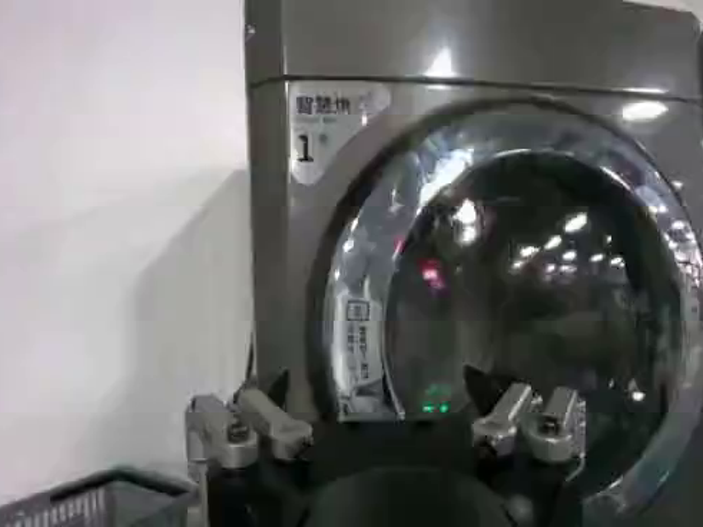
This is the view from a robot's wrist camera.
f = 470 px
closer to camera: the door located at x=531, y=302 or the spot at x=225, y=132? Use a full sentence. Of the spot at x=225, y=132 and the door located at x=531, y=302, the one nearer the lens is the door located at x=531, y=302.
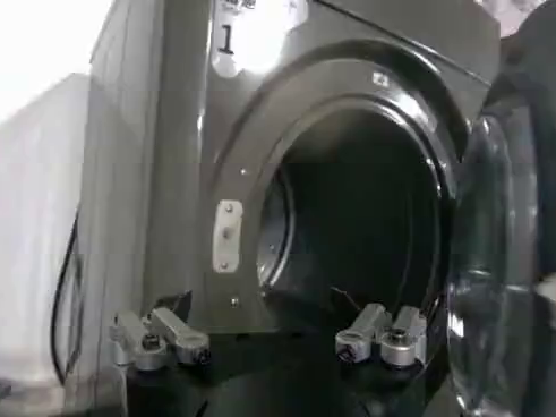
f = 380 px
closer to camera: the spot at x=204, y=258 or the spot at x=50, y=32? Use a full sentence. Of the spot at x=50, y=32 and the spot at x=204, y=258, the one nearer the lens is the spot at x=204, y=258.
